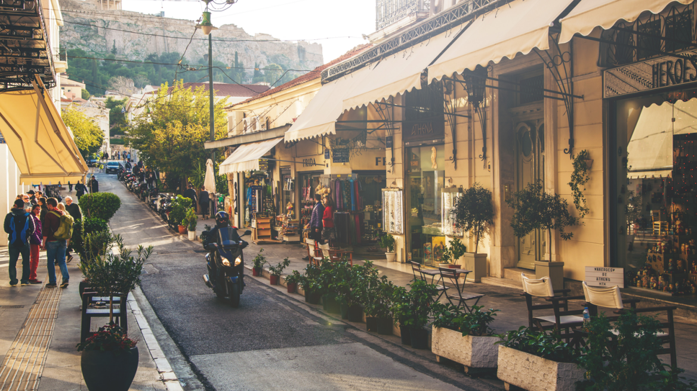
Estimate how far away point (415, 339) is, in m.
6.613
